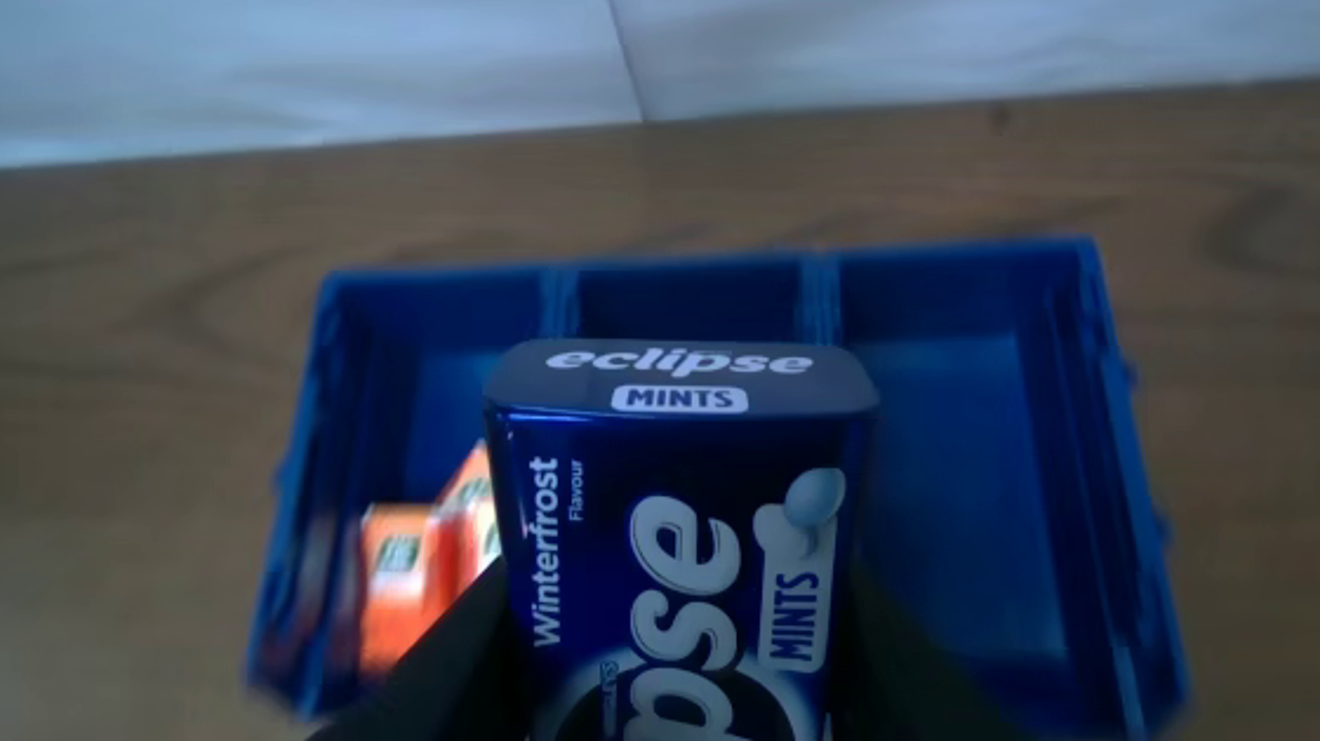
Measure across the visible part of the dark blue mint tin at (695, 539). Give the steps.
True span ≈ 2.9 cm
Opposite edges: (504, 539), (845, 539)
Apparent span = 845 − 504 = 341 px
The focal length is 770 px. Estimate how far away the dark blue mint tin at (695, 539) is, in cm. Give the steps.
Depth = focal length × true span / apparent span = 770 × 2.9 / 341 = 6.5 cm
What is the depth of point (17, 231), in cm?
45.4
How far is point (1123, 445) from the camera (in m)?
0.25
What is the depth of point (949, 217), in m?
0.38
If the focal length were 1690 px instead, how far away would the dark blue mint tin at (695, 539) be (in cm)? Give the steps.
Depth = focal length × true span / apparent span = 1690 × 2.9 / 341 = 14.4 cm
